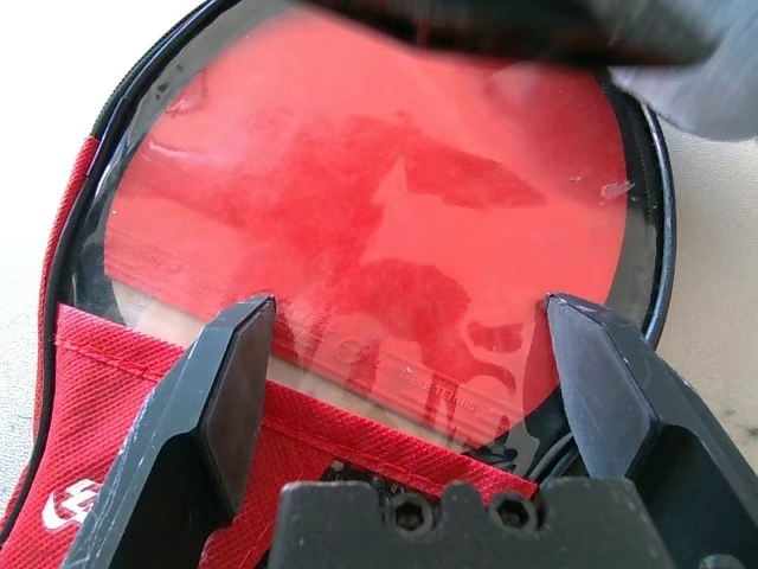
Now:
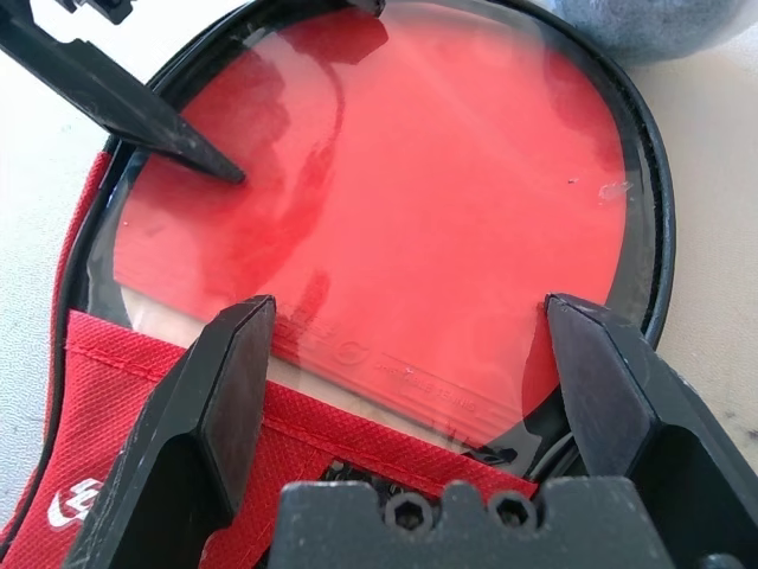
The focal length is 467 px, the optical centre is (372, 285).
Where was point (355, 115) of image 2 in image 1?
[356, 111]
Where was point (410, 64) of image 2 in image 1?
[411, 60]
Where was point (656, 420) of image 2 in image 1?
on the gripper
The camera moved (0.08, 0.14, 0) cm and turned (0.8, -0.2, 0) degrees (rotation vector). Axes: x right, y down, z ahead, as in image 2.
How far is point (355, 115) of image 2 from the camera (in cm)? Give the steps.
In image 1: (356, 111)
Lens distortion: small
With the camera's turn undone = (356, 111) rotated by (-0.8, 0.2, 0) degrees = (358, 118)
Shift in x = 358 - 355 = 3 px, too small to triangulate
Depth by eye ≈ 16.2 cm
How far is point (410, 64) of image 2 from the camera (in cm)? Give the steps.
In image 1: (411, 60)
Lens distortion: small
With the camera's turn undone = (411, 60) rotated by (-0.8, 0.2, 0) degrees = (412, 68)
Shift in y = 68 - 64 = 4 px, too small to triangulate
Depth by eye ≈ 17.0 cm
